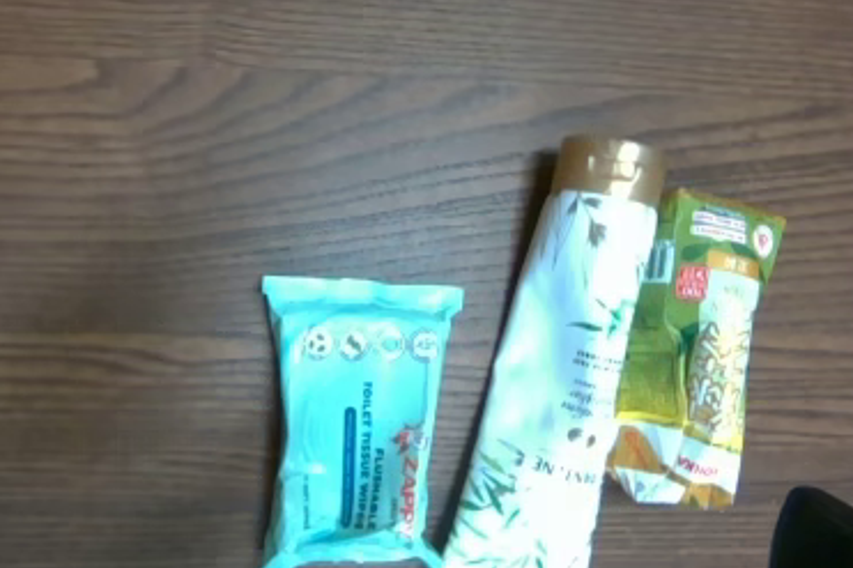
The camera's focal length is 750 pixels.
lateral delta fingertips to the packet located at (359, 332)
(Unit: mm) A rough figure will do.
=> 3 millimetres left
find the forward offset of the packet located at (359, 332) from the fingertips along the gripper's axis
(Unit: mm) A rough figure will do.
=> 202 millimetres
